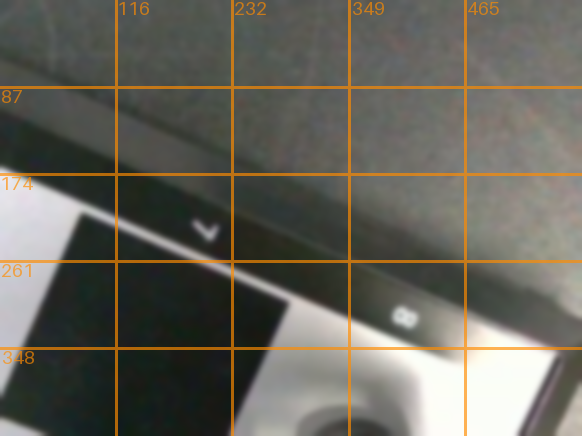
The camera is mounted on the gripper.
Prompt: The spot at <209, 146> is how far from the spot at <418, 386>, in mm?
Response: 50 millimetres.

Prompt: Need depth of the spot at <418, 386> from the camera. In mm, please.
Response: 107 millimetres.

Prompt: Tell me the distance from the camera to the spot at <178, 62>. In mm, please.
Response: 117 millimetres.

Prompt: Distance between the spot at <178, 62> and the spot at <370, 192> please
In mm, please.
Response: 37 millimetres.

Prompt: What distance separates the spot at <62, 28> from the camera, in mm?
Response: 116 millimetres.

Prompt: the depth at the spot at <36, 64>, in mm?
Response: 117 millimetres.

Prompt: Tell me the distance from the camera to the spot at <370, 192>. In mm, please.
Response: 120 millimetres.

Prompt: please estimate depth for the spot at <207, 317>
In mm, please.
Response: 105 millimetres.

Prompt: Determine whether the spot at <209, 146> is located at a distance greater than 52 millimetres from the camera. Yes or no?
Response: Yes.

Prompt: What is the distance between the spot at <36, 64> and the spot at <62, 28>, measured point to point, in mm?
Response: 7 millimetres.

